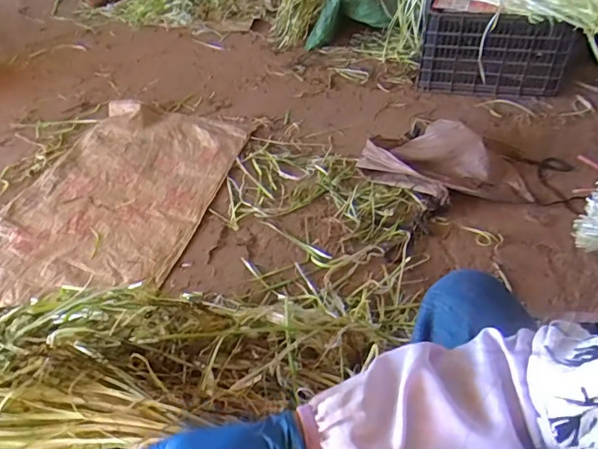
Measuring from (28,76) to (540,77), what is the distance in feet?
6.246

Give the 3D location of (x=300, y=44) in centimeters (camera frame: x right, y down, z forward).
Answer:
(0.6, -74.5, 194.3)

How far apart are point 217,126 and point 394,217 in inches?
27.31

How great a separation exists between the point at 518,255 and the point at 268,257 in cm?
59.2

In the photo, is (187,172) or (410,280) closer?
(410,280)

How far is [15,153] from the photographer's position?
1.505 meters

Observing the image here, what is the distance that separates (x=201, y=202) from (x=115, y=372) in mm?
847

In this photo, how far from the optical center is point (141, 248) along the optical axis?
3.875ft

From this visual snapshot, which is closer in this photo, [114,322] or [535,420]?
[535,420]

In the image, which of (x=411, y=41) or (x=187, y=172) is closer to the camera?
(x=187, y=172)

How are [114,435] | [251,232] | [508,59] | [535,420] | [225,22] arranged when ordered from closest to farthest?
[535,420]
[114,435]
[251,232]
[508,59]
[225,22]

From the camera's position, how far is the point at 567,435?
0.297 metres

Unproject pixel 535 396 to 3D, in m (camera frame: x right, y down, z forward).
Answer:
(0.160, 0.116, 0.317)

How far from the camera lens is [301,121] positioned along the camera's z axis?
1.598 meters

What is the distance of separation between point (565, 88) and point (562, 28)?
242 mm

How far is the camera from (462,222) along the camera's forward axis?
119.5cm

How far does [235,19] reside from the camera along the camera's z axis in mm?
2248

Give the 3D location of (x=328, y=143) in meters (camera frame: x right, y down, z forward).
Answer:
(0.092, -0.254, 1.477)

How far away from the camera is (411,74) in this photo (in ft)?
5.828

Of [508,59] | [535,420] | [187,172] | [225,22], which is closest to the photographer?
[535,420]

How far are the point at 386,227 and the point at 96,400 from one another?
2.880ft

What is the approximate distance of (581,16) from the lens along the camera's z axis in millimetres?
1382

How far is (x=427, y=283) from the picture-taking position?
1.062 metres
